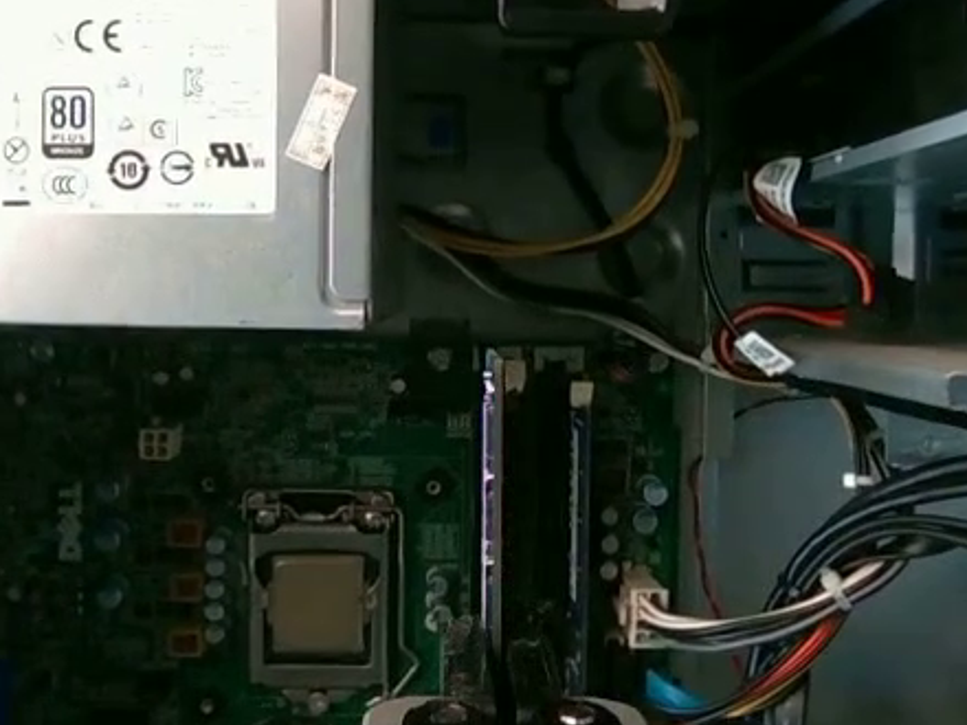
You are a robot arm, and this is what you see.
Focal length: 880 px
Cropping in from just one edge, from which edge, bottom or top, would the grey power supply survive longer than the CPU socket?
Bottom
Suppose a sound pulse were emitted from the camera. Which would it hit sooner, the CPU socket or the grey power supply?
The grey power supply
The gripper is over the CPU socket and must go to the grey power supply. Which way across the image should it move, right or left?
Left
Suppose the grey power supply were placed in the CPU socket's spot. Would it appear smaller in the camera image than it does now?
Yes
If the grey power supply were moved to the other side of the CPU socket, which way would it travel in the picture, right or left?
Right
